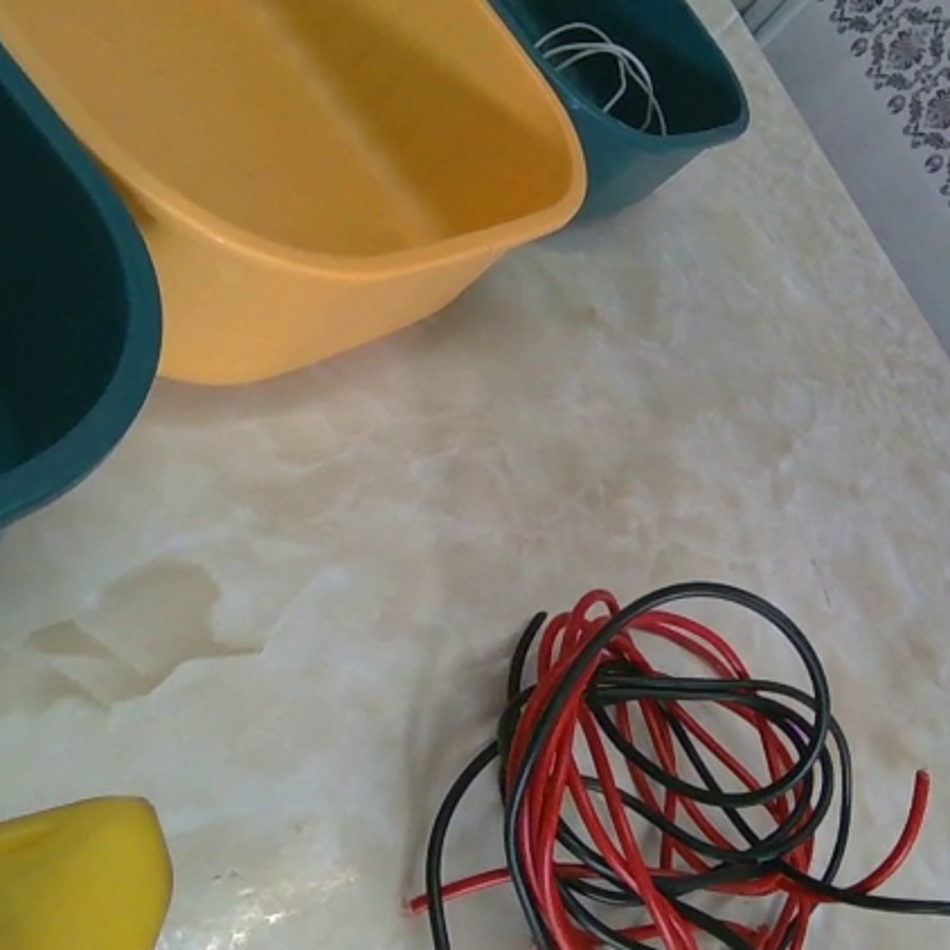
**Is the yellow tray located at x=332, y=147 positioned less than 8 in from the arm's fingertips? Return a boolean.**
False

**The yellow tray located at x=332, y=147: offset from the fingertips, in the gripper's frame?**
The fingertips will meet the yellow tray located at x=332, y=147 after a gripper-frame move of 9.2 cm to the left, 5.6 cm up and 25.0 cm forward.

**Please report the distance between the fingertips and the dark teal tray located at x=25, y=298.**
About 15.1 cm straight-line.

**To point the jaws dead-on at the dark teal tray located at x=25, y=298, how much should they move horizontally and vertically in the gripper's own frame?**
Move the gripper 10.9 cm to the left and 3.8 cm up.

